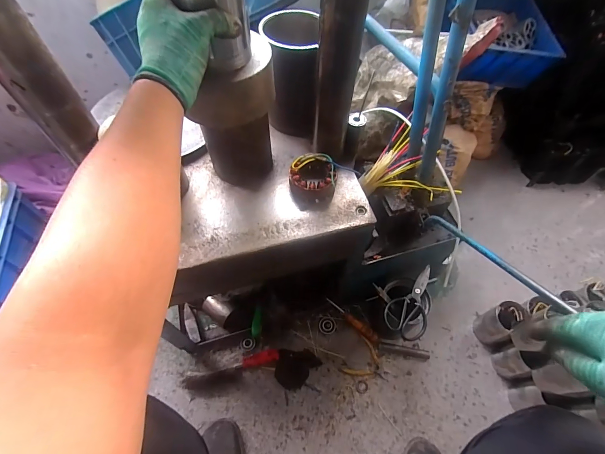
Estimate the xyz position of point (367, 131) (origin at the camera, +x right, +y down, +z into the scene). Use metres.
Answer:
(0.158, -0.231, 0.744)

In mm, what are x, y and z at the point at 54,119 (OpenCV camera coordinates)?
(-319, -139, 423)

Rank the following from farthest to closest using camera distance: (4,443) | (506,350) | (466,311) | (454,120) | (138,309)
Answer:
(454,120), (466,311), (506,350), (138,309), (4,443)

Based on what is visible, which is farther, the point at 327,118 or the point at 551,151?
the point at 551,151

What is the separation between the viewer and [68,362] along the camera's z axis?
0.175 meters

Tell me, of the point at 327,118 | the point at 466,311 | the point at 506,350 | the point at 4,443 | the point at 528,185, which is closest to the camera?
the point at 4,443

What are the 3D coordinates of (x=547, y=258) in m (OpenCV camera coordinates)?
(0.825, 0.106, 1.003)

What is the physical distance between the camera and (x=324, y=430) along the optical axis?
0.751 metres

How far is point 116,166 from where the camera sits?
25.0 centimetres

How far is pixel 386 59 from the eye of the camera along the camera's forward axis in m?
0.753

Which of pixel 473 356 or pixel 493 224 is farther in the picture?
pixel 493 224

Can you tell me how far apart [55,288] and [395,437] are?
81.7 cm

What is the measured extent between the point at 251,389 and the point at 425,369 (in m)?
0.459

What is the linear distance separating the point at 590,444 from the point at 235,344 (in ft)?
2.366

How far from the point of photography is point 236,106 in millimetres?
435

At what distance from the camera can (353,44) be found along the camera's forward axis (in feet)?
1.463

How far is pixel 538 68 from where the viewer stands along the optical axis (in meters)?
1.023

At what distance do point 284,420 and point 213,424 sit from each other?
166 millimetres

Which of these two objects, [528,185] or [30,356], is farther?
[528,185]

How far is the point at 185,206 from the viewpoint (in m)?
0.560

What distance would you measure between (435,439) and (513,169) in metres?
1.041

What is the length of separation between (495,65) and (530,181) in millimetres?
514

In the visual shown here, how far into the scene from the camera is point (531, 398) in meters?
0.715
